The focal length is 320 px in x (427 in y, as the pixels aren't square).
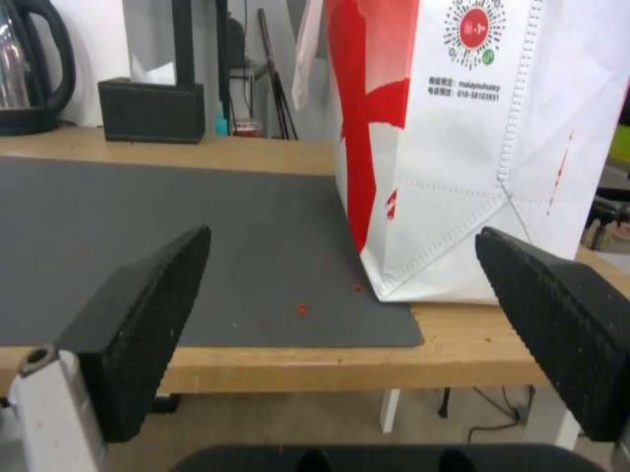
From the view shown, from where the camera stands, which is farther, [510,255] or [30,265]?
[30,265]

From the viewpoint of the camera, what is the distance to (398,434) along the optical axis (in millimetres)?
1162

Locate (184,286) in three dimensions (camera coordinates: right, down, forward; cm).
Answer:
(-4.1, 1.2, 10.0)

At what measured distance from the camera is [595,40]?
0.246 metres

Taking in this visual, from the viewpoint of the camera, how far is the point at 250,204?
1.621 ft

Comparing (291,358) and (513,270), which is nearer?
(513,270)

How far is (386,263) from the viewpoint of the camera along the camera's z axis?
308mm

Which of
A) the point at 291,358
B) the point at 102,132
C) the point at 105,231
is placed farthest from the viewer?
the point at 102,132

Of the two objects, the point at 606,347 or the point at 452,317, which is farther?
the point at 452,317

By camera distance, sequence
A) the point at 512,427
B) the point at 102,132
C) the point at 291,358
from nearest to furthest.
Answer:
the point at 291,358
the point at 102,132
the point at 512,427

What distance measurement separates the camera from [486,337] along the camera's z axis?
0.970 ft

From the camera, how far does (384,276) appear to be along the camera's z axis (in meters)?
0.312

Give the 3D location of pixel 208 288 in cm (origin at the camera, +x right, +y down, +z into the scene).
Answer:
(-10.8, 3.9, 31.9)

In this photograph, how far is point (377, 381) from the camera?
267 mm

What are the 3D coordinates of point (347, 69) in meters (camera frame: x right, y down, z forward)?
(0.032, -0.129, 0.327)

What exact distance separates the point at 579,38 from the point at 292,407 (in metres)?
1.160

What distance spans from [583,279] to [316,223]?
0.386 m

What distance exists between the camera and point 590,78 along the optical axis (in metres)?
0.254

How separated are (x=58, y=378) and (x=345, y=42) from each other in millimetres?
323

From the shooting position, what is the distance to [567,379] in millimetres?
83

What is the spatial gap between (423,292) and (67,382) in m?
0.294

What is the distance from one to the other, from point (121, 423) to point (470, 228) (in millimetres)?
290

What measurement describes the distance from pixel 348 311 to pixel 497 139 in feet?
0.567
